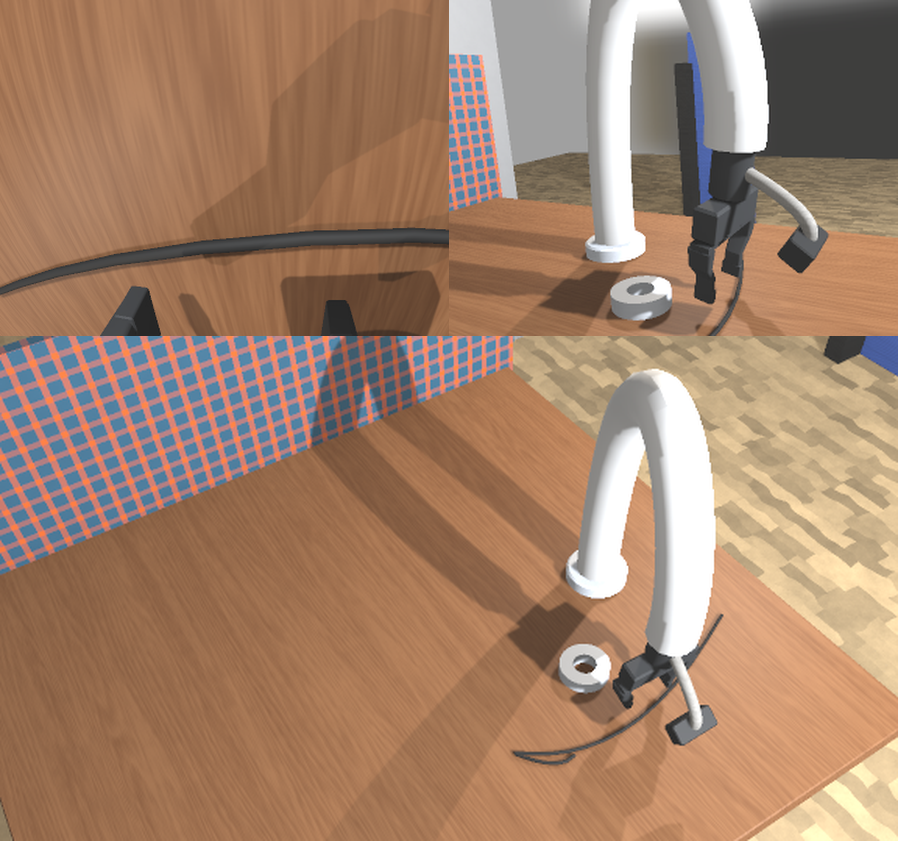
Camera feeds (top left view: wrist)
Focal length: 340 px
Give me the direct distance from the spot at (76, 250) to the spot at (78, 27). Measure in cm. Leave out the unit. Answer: 9.4
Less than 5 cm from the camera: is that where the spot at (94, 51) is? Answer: No
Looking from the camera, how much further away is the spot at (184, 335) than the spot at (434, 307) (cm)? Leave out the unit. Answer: 4.6
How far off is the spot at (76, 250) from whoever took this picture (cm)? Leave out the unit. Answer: 13.6
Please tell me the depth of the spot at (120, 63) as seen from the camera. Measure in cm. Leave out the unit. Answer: 8.6
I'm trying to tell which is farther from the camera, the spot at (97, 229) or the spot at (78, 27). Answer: spot at (97, 229)
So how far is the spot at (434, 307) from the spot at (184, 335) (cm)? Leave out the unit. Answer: 11.8
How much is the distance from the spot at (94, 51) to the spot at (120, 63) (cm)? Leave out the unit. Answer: 0.9
